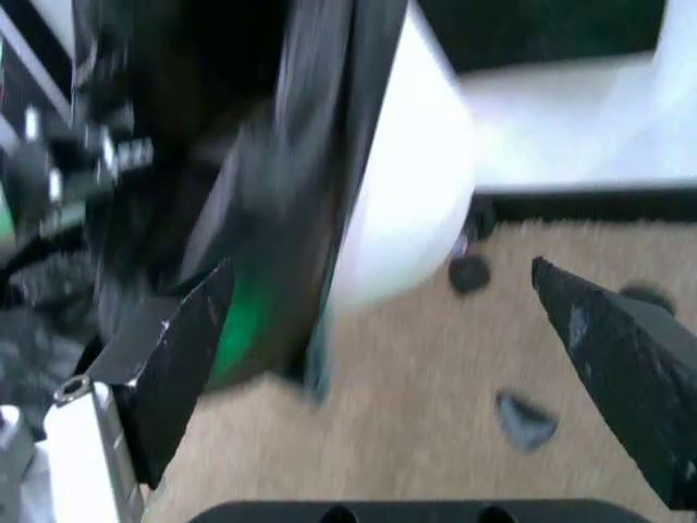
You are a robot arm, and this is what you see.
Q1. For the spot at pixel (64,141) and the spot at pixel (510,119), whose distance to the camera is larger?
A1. The spot at pixel (510,119) is the more distant one.

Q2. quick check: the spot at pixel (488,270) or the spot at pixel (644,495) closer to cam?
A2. The spot at pixel (644,495) is nearer the lens.

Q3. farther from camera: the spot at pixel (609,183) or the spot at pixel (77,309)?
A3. The spot at pixel (77,309) is deeper.

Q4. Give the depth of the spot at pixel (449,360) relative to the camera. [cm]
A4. I'd estimate 50.1 cm.

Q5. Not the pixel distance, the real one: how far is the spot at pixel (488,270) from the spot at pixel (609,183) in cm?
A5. Just about 18.3 cm.

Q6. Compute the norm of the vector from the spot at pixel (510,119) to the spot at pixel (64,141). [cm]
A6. They're about 49.8 cm apart.

